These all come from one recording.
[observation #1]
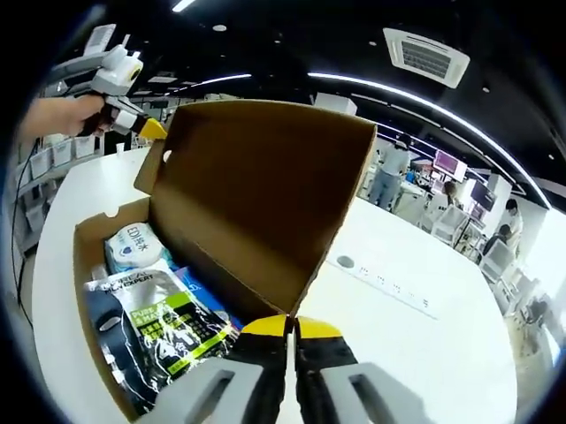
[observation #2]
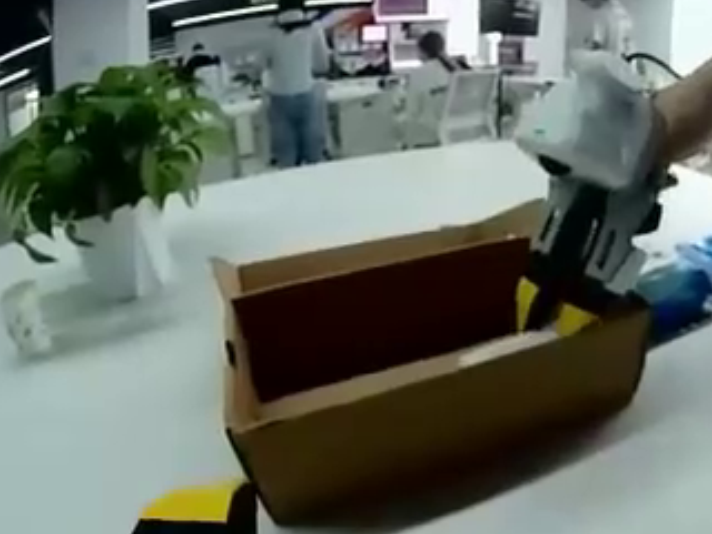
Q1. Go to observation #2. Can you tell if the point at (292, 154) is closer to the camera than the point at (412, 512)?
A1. no

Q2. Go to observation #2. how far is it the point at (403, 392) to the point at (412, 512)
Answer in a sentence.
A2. Between the point at (403, 392) and the point at (412, 512), the distance is 0.3 ft.

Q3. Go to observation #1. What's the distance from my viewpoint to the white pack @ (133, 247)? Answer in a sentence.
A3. The distance from the camera to the white pack @ (133, 247) comes out to 0.6 ft.

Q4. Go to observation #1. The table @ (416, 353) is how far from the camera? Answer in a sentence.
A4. Seen from the camera, the table @ (416, 353) lies at a depth of 0.6 ft.

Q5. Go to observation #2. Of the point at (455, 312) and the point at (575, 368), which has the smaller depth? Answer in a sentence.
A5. Depth-wise, of the point at (455, 312) and the point at (575, 368), the nearer is the point at (575, 368).

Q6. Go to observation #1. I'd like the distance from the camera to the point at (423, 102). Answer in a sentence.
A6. From where the picture was taken, the point at (423, 102) is about 8.1 ft away.

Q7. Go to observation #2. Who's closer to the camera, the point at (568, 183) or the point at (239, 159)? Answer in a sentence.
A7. In the depth comparison of the point at (568, 183) and the point at (239, 159), the closer one is the point at (568, 183).

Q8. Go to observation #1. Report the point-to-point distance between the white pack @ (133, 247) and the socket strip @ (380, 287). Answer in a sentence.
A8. Between the white pack @ (133, 247) and the socket strip @ (380, 287), the distance is 1.4 ft.

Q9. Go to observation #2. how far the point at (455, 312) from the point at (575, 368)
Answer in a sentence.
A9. The Euclidean distance from the point at (455, 312) to the point at (575, 368) measures 0.5 ft.

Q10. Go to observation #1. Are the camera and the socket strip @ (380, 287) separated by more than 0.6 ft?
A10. yes

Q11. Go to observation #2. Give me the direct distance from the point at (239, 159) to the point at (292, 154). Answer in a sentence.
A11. Measured point to point, the point at (239, 159) and the point at (292, 154) are 2.2 ft apart.

